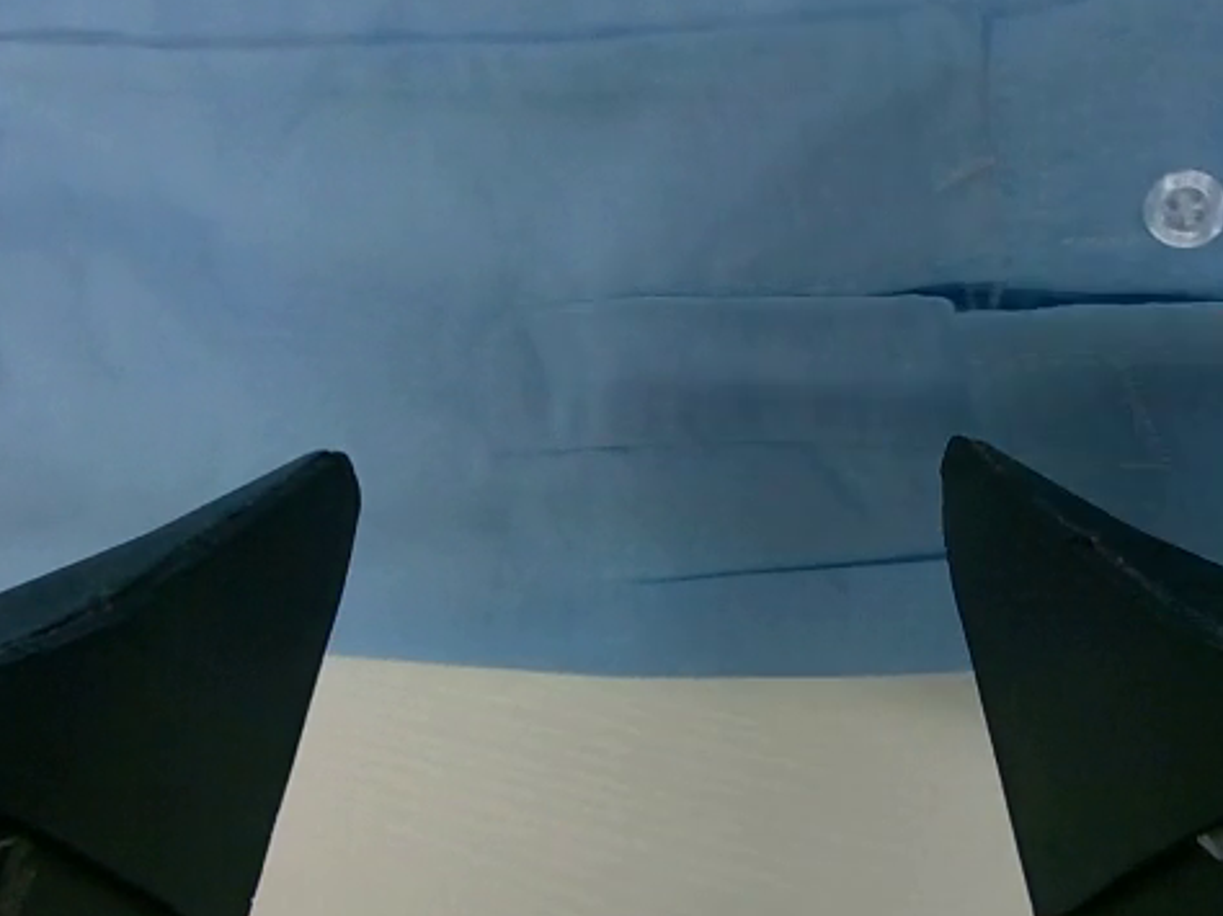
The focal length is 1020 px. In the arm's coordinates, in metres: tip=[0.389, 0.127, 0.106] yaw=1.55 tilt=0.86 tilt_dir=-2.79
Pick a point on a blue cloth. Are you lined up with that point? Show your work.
Blue cloth: at (633, 125)
Going straight down, the gripper lands at: (775, 406)
Gap right in the image ~ -0.029 m
Gap up in the image ~ 0.057 m
Image right, in the arm's axes = (cos(yaw), sin(yaw)) = (cos(1.55), sin(1.55)) = (0.021, 1.000)
Image up, in the arm's axes = (-sin(yaw), cos(yaw)) = (-1.000, 0.021)
Move = gap right * image right + gap up * image up = -0.029 * (0.021, 1.000) + 0.057 * (-1.000, 0.021) = (-0.058, -0.028) m
New position = tip + move = (0.389, 0.127) + (-0.058, -0.028) = (0.331, 0.099) m
Distance to move = sqrt((-0.058)**2 + (-0.028)**2) = 0.064 m
Lined up (within 0.02 m)? 0.064 >= 0.02, so no
